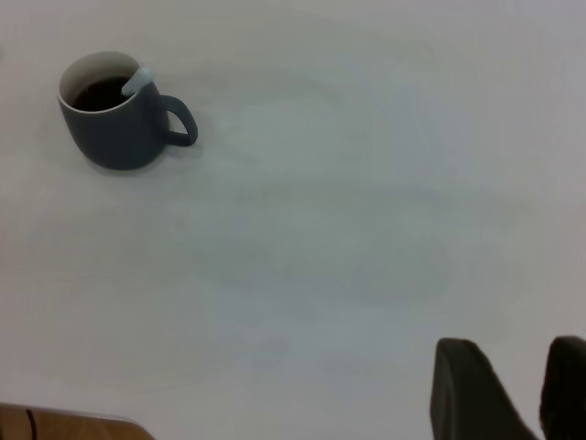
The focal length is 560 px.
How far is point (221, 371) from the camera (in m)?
0.482
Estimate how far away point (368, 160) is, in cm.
59.0
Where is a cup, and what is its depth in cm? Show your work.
Location: (114, 137)
Edges: (100, 52), (148, 163)
Span in pixels = sqrt((148 - 100)**2 + (163 - 52)**2) = 121 px
Real span ~ 11.6 cm
Distance from the camera = focal length * real span / span in pixels = 560 * 11.6 / 121 = 53.7 cm
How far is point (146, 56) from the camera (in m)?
0.670
